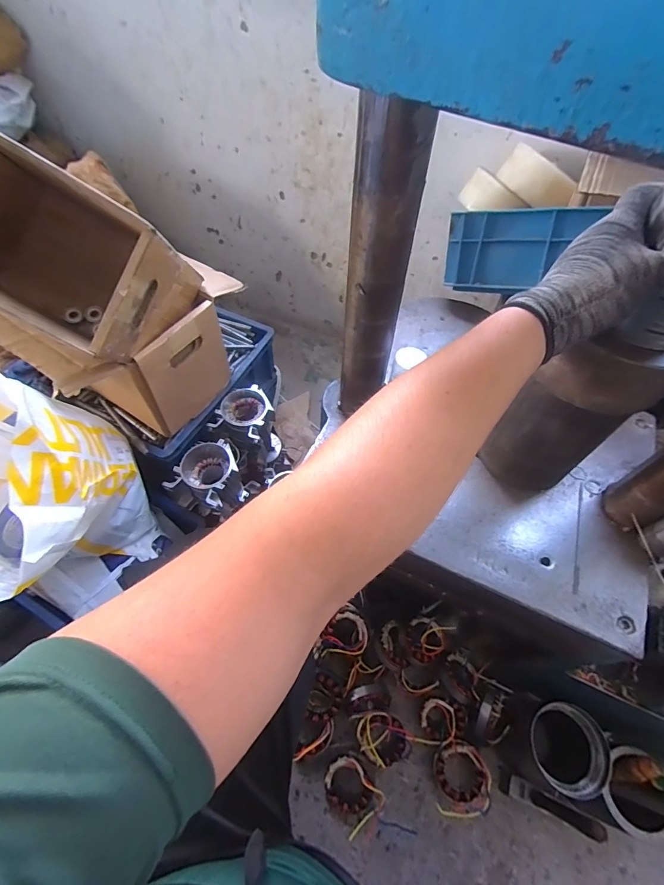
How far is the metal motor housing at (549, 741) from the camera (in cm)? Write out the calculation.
Endpoints: (509, 709), (608, 774)
Actual size ≈ 20.5 cm
Apparent size = √((608 - 509)² + (774 - 709)²) = 118 px
Focal length ≈ 400 px
Depth = focal length × actual size / apparent size = 400 × 20.5 / 118 = 69.5 cm
